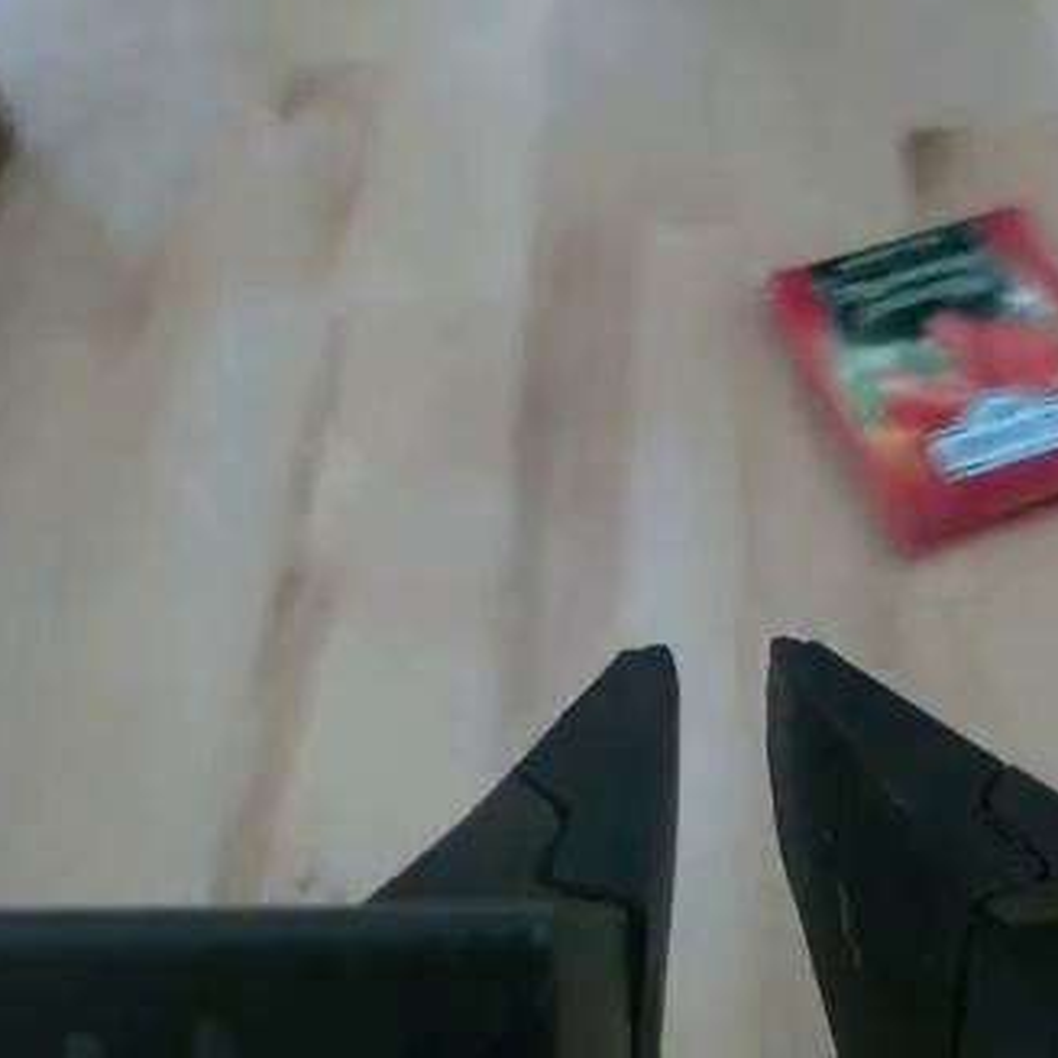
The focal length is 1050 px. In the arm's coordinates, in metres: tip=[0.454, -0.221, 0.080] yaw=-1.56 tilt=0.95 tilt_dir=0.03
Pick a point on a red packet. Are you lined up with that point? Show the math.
Red packet: at (988, 396)
Going straight down, the gripper lands at: (693, 871)
Error right in the image ≈ 0.065 m
Error up in the image ≈ 0.090 m
Image right, in the arm's axes = (cos(yaw), sin(yaw)) = (cos(-1.56), sin(-1.56)) = (0.011, -1.000)
Image up, in the arm's axes = (-sin(yaw), cos(yaw)) = (1.000, 0.011)
Move = error right × image right + error up × image up = 0.065 × (0.011, -1.000) + 0.090 × (1.000, 0.011) = (0.091, -0.064) m
Goal = tip + move = (0.454, -0.221) + (0.091, -0.064) = (0.545, -0.285) m
Length of the move = √(0.091² + (-0.064)²) = 0.111 m
Lined up (within 0.02 m)? 0.111 ≥ 0.02, so no
